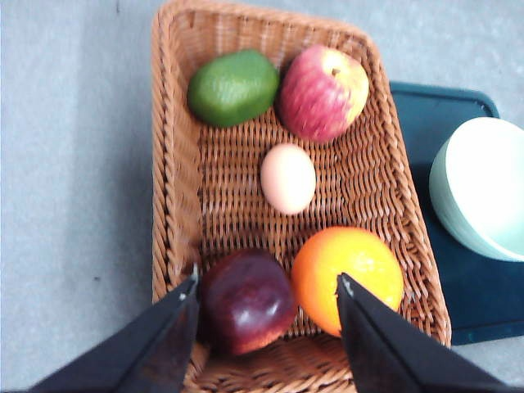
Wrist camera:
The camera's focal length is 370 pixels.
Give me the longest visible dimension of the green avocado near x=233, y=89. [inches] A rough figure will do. ~3 in
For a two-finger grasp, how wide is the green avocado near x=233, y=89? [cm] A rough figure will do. ~5 cm
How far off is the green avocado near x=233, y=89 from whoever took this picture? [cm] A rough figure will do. ~28 cm
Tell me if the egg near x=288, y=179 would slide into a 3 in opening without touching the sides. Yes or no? Yes
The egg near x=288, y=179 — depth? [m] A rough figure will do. ~0.28 m
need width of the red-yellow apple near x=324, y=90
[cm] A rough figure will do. ~7 cm
